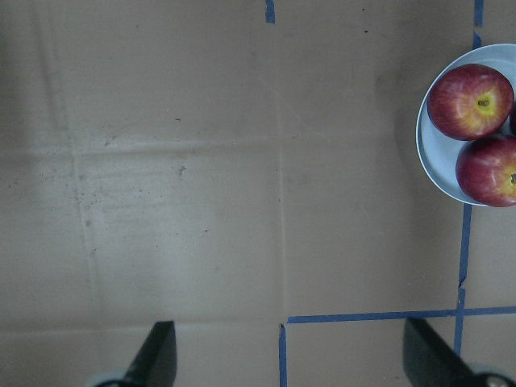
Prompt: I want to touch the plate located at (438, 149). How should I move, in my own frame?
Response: 19.5cm to the right, then 8.1cm up, then 29.1cm forward

